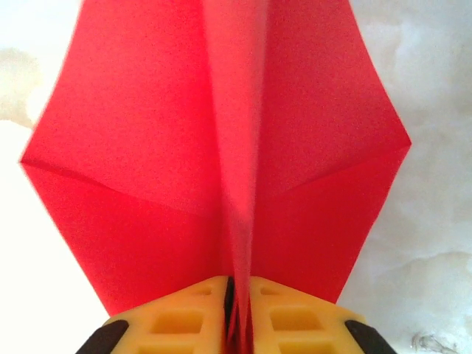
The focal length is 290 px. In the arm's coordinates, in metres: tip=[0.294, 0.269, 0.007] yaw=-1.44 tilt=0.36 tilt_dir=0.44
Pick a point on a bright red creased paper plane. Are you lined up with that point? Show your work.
Bright red creased paper plane: pixel (215, 138)
Where the gripper would land: (238, 289)
Error right in the picture ~ -0.007 m
Error up in the picture ~ 0.048 m
Picture right, in the arm's axes = (cos(yaw), sin(yaw)) = (cos(-1.44), sin(-1.44)) = (0.130, -0.991)
Picture up, in the arm's axes = (-sin(yaw), cos(yaw)) = (0.991, 0.130)
Move = error right * picture right + error up * picture up = -0.007 * (0.130, -0.991) + 0.048 * (0.991, 0.130) = (0.047, 0.013) m
New position = tip + move = (0.294, 0.269) + (0.047, 0.013) = (0.341, 0.282) m
Length of the move = sqrt(0.047**2 + 0.013**2) = 0.049 m
Lined up (within 0.02 m)? 0.049 >= 0.02, so no
